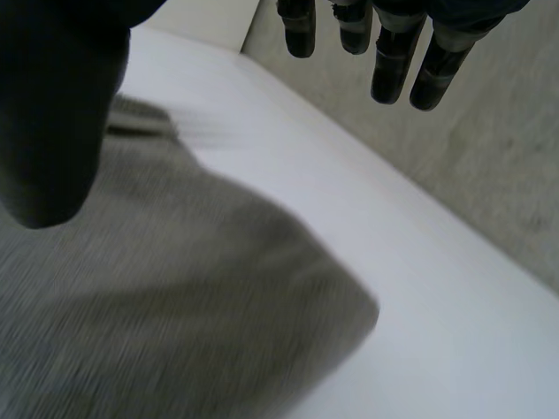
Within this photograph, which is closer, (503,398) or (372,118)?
(503,398)

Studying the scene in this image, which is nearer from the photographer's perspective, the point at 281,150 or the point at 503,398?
the point at 503,398

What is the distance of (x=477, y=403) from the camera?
0.294 m

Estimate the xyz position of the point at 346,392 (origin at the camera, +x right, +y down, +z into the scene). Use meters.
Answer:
(0.047, 0.128, 0.244)

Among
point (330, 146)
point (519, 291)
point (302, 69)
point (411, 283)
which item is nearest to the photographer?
point (411, 283)

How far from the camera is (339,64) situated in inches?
29.85

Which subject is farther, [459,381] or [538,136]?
[538,136]

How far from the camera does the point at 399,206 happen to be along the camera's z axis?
558 mm

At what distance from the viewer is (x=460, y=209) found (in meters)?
0.635

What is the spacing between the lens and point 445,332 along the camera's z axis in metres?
0.353

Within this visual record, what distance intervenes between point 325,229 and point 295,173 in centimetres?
10.7

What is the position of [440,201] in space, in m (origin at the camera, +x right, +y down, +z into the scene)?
(0.303, -0.014, 0.654)

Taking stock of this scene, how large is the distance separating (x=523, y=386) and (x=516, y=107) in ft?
1.413

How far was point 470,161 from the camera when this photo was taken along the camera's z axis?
0.614 metres

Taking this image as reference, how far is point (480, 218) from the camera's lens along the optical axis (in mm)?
616

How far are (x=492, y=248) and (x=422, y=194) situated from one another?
0.147 m

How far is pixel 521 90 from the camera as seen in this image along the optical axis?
0.553 metres

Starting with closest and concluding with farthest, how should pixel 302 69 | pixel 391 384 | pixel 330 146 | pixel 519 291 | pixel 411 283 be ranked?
pixel 391 384 < pixel 411 283 < pixel 519 291 < pixel 330 146 < pixel 302 69

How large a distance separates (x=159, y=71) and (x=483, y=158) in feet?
1.829

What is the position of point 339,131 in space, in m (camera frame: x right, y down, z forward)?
(0.127, -0.166, 0.740)

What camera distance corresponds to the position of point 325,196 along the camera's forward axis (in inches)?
18.37

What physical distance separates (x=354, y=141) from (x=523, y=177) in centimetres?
30.3

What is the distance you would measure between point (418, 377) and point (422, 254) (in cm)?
20.6
